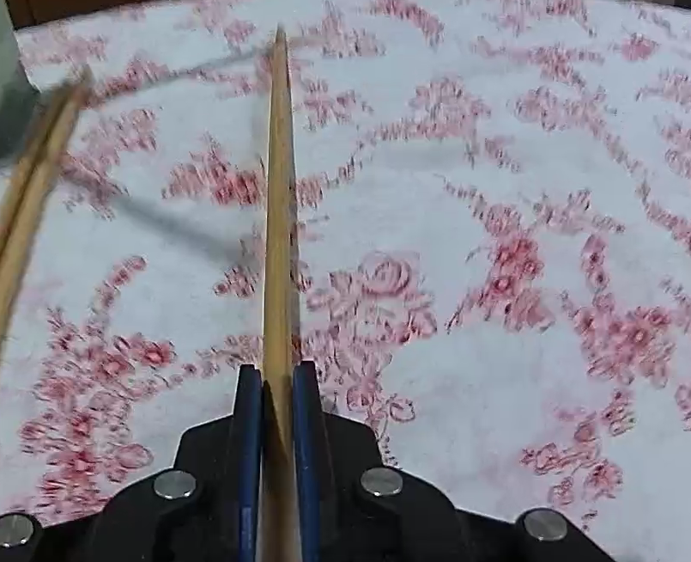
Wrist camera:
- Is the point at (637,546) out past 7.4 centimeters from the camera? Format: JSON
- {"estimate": true}
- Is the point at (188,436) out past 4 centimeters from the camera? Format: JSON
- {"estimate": true}
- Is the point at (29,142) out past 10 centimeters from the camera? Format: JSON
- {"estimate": true}
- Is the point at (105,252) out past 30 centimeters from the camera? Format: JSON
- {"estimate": false}
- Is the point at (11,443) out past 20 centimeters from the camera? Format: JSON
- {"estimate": false}
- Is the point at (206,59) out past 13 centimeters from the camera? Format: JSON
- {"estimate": true}
